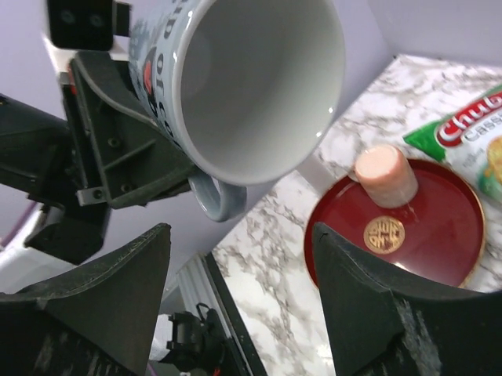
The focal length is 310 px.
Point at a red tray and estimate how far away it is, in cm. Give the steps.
Location: (431, 236)
Opposite edges: (308, 221), (484, 223)
Size in pixels = √((484 − 308)² + (223 − 221)²) = 176 px
Actual size ≈ 29.7 cm
Distance from the camera = focal length × actual size / size in pixels = 310 × 29.7 / 176 = 52.3 cm
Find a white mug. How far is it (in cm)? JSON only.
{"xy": [238, 78], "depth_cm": 14.4}
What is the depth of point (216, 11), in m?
0.122
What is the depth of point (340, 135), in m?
0.750
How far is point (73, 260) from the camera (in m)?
0.314
